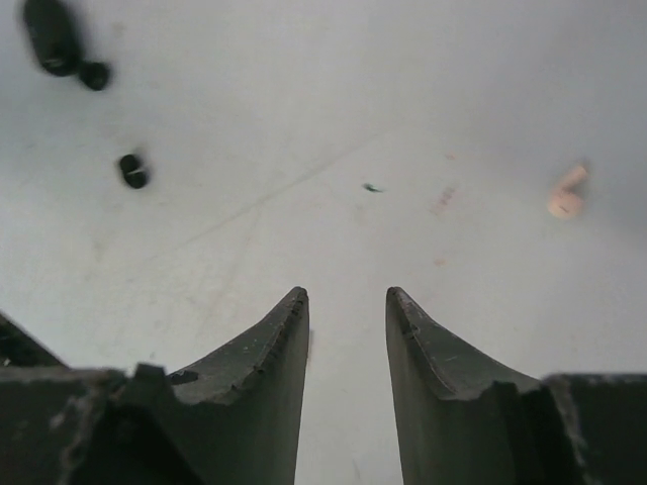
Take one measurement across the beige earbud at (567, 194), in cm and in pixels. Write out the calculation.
Actual span ≈ 3.0 cm
Edges: (561, 217), (577, 165)
Span in pixels = √((577 - 561)² + (217 - 165)²) = 54 px
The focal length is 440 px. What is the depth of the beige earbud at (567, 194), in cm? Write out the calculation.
Distance from the camera = focal length × actual span / span in pixels = 440 × 3.0 / 54 = 24.4 cm
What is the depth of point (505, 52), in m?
0.25
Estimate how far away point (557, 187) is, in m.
0.25
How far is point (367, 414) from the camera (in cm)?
28.9
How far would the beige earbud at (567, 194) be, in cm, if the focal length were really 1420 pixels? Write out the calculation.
Distance from the camera = focal length × actual span / span in pixels = 1420 × 3.0 / 54 = 78.9 cm
